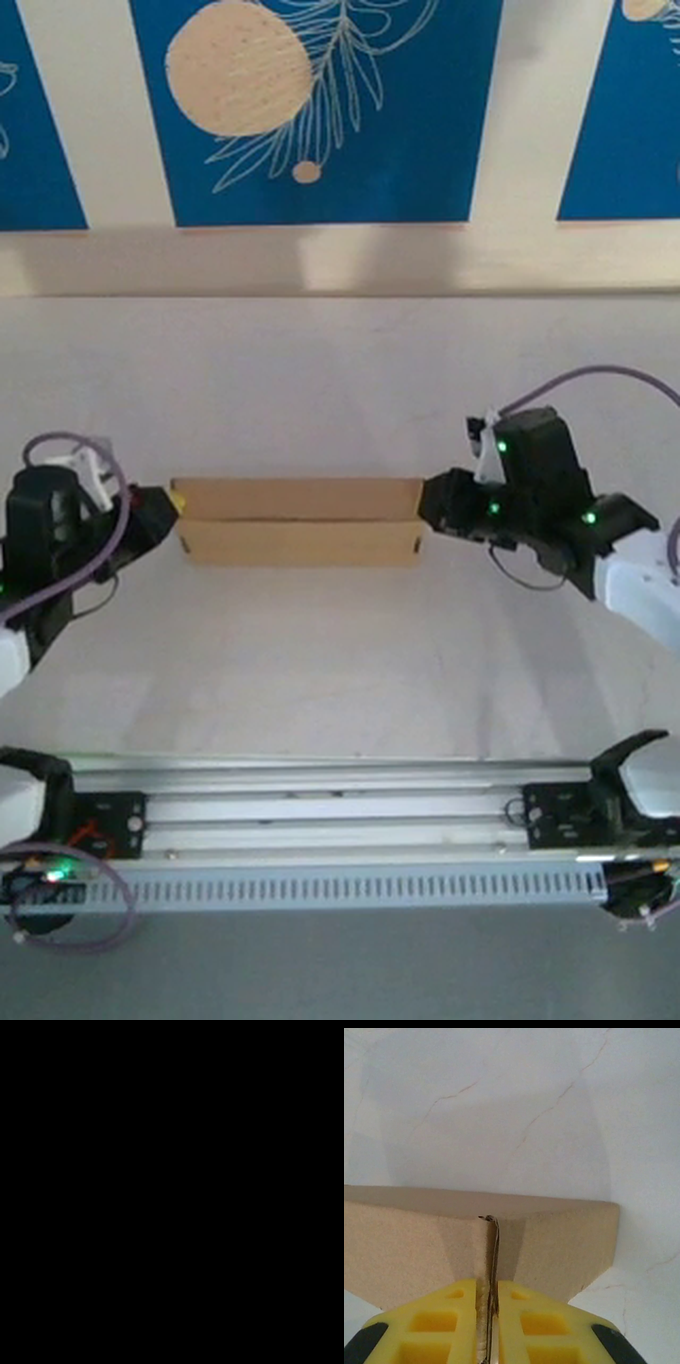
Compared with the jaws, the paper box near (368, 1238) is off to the left.
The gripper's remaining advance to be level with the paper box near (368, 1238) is 0.042m.
